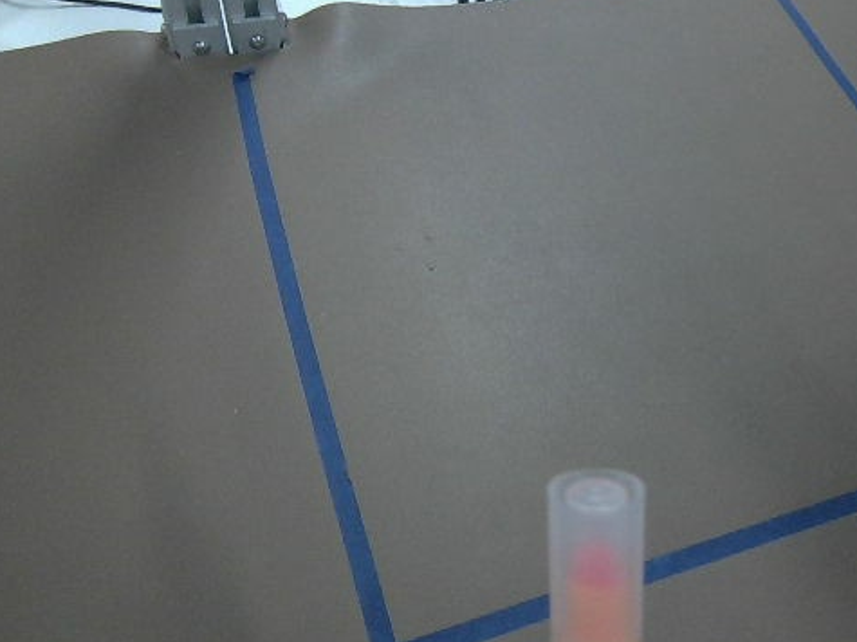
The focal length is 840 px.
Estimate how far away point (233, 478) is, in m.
0.376
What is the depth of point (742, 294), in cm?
47.5
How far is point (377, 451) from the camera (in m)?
0.393
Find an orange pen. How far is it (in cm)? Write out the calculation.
Location: (596, 504)
Opposite edges: (551, 602), (641, 602)
Apparent size = 641 − 551 = 90 px
True size ≈ 1.7 cm
Depth = focal length × true size ÷ apparent size = 840 × 1.7 ÷ 90 = 15.9 cm
